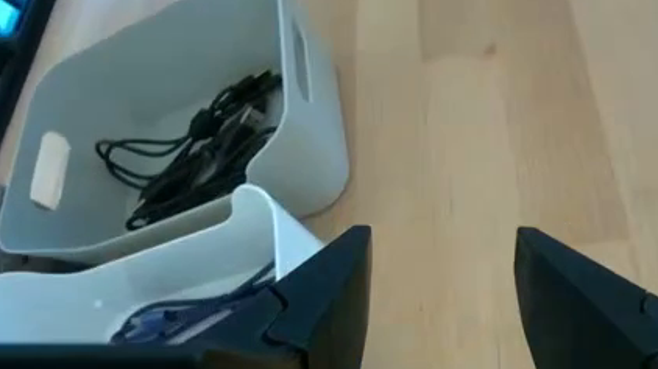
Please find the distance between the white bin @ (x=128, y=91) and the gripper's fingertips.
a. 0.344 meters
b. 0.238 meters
a
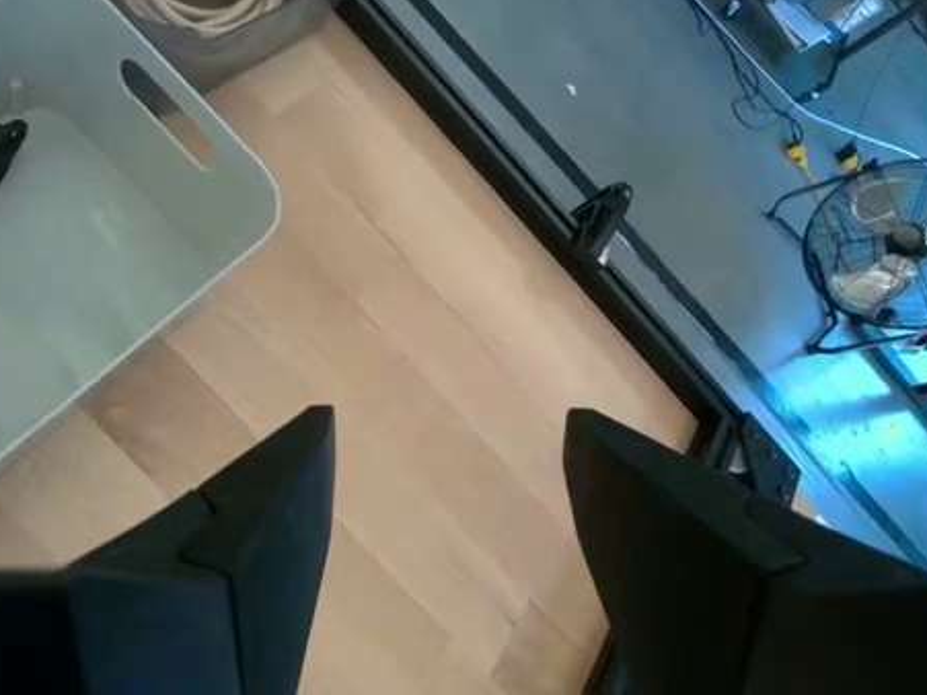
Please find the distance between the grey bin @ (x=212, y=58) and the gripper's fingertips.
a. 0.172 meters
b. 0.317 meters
b
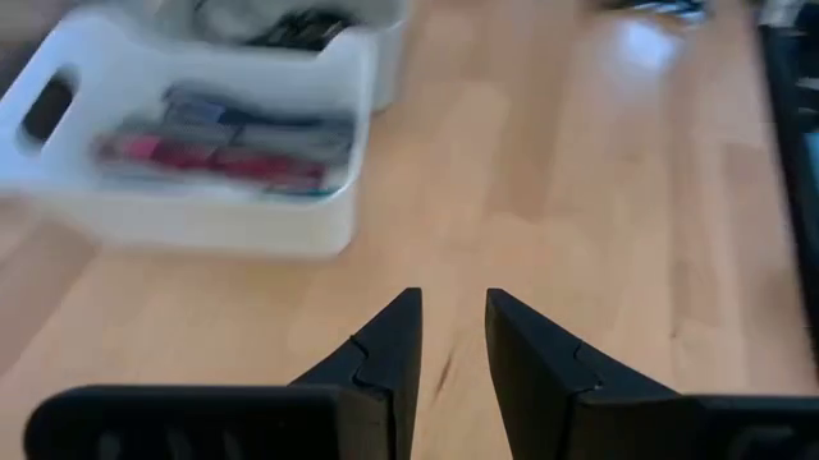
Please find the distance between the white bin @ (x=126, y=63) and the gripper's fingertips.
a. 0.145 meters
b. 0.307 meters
b
